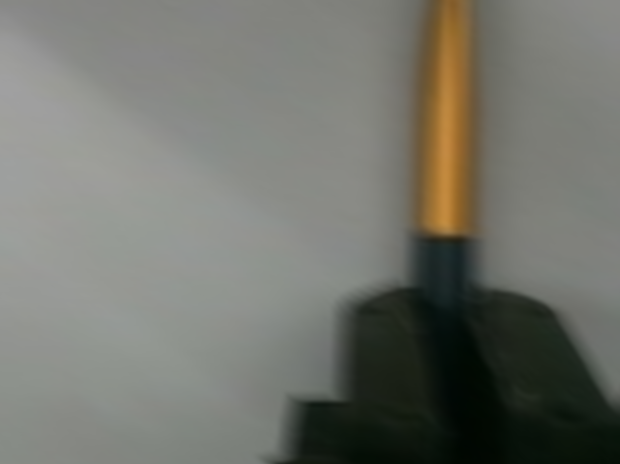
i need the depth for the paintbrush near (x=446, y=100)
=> 9 centimetres
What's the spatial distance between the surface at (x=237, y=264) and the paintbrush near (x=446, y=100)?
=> 4 centimetres
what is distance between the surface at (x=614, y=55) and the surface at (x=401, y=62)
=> 3 centimetres
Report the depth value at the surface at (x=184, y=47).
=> 12 centimetres
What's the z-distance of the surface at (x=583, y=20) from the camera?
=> 11 centimetres
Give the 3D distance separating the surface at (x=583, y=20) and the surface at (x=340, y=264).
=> 5 centimetres
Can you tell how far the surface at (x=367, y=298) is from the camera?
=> 11 centimetres
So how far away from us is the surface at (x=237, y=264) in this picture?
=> 11 centimetres
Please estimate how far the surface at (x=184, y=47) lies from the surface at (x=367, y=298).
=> 4 centimetres
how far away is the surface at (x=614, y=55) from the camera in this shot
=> 11 centimetres
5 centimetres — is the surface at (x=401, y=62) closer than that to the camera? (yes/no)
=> No
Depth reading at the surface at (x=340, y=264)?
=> 11 centimetres
